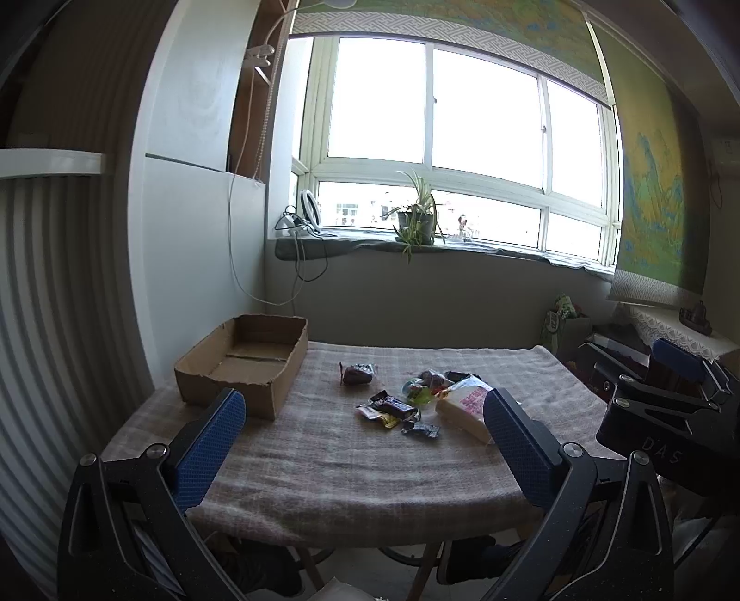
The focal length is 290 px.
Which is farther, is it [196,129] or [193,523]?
[196,129]

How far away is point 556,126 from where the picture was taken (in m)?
1.430

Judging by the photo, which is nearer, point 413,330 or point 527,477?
point 527,477

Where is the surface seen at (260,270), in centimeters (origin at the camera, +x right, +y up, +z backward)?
(-36.2, 12.8, -93.1)

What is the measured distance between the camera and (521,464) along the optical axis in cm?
7.4

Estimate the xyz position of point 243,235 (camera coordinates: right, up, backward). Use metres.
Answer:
(-0.357, 0.212, -0.761)

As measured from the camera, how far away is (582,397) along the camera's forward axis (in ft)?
1.320

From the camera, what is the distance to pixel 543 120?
1427 mm

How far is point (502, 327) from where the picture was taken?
3.346 ft

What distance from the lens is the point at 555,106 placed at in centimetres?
137.9

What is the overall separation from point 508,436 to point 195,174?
63.2 centimetres

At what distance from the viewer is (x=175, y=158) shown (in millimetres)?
377

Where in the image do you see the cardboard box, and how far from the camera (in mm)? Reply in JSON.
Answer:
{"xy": [245, 363], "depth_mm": 495}

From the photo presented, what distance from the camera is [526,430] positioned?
0.257 ft

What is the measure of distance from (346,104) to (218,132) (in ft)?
4.369

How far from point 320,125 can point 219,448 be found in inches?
71.69

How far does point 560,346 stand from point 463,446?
866 mm

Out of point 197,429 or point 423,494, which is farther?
point 423,494
